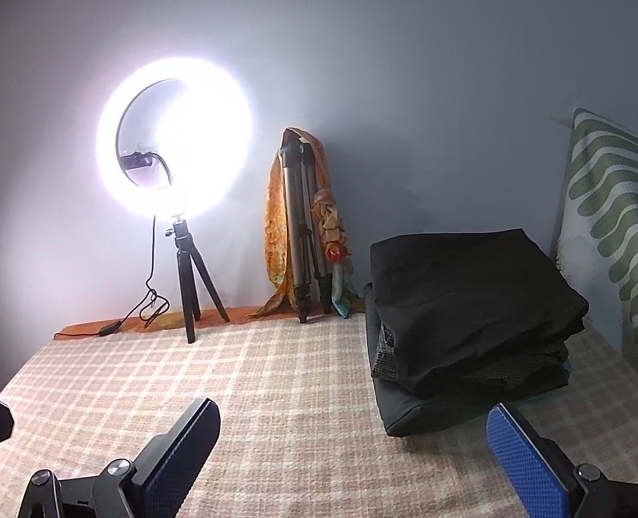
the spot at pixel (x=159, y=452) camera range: 6.7 cm
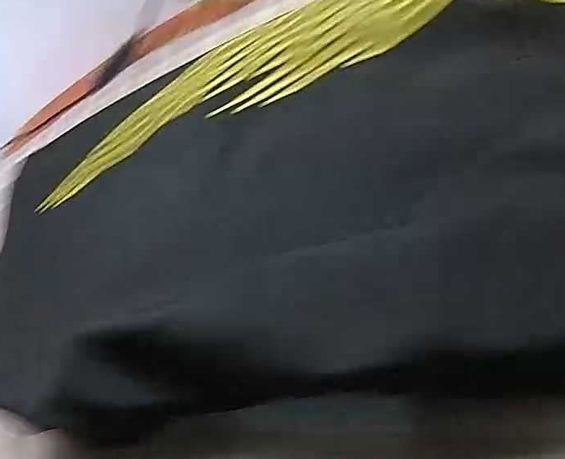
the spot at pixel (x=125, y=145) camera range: 29.3 cm
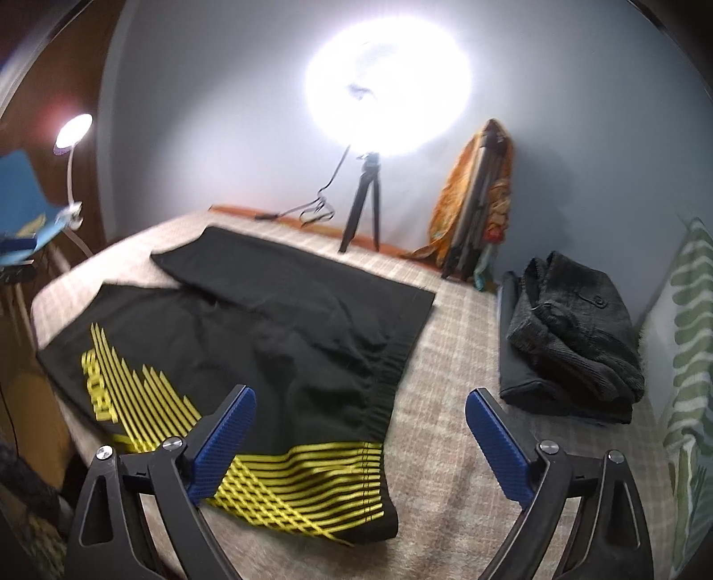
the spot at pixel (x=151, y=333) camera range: 26.1 cm
